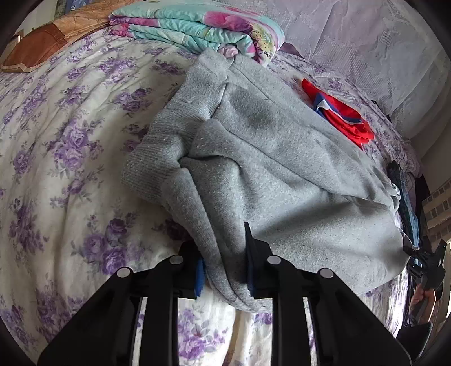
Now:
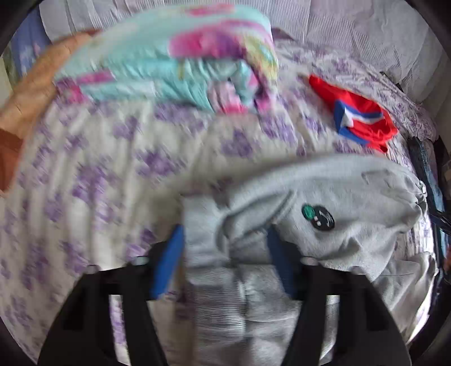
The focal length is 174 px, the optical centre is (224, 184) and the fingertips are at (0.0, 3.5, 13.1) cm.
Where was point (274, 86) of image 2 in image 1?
[266, 56]
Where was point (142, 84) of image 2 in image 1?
[176, 33]
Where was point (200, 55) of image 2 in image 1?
[222, 26]
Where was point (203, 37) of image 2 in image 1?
[229, 16]
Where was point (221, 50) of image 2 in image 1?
[236, 25]
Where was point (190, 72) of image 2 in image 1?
[211, 34]
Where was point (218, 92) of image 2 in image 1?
[225, 50]
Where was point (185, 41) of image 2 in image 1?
[216, 15]
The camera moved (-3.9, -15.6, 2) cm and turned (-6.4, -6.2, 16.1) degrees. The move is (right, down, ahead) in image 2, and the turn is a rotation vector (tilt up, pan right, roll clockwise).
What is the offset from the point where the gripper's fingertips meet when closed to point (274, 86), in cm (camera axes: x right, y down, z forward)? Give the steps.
In image 1: (266, 56)
Lens distortion: too large to triangulate
Depth: about 20.8 cm
Right of the camera: about 7.1 cm
Down from the camera: about -13.8 cm
Offset = (right, down, depth) - fingertips = (7.1, -13.8, 20.8) - (0.0, 3.5, 13.1) = (7.1, -17.3, 7.7) cm
Between the fingers? no
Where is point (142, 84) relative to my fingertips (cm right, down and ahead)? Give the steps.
In image 1: (176, 33)
Lens distortion: too large to triangulate
Depth: about 21.3 cm
Right of the camera: about -12.5 cm
Down from the camera: about -15.5 cm
Offset = (right, down, depth) - fingertips = (-12.5, -15.5, 21.3) - (0.0, 3.5, 13.1) = (-12.5, -19.0, 8.2) cm
Between the fingers? no
